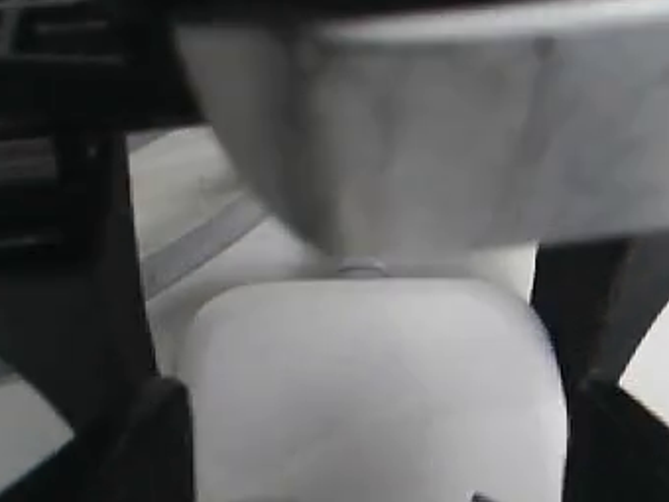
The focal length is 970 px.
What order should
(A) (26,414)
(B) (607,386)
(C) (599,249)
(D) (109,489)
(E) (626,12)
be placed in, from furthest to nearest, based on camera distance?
(A) (26,414) > (C) (599,249) > (B) (607,386) > (D) (109,489) > (E) (626,12)

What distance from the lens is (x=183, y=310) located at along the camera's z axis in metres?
0.213

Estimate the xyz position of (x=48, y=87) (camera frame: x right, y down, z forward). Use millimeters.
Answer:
(-33, -19, 113)

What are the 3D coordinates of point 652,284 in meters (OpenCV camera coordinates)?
(0.052, 0.005, 0.157)

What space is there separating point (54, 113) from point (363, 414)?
84 millimetres

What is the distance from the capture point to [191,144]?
9.22 inches

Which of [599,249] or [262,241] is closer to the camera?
[599,249]

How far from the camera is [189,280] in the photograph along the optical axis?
8.54 inches

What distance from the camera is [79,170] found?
12.1 centimetres

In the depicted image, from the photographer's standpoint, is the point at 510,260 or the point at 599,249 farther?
the point at 510,260

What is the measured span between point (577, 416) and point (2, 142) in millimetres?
75

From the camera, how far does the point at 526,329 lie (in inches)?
7.17

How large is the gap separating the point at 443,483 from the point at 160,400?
74 mm

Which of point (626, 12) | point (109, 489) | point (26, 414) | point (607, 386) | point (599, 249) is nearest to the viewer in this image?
point (626, 12)

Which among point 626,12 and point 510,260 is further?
point 510,260

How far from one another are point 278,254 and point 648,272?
0.092m

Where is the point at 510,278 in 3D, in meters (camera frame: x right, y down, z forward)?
(0.040, 0.006, 0.217)

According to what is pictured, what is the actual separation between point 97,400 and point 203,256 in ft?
0.238

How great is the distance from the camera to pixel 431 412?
174 millimetres

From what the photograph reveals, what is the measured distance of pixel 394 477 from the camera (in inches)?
6.63

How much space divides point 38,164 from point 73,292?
0.059ft

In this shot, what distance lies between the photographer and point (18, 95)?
113mm

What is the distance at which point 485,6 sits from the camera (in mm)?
52
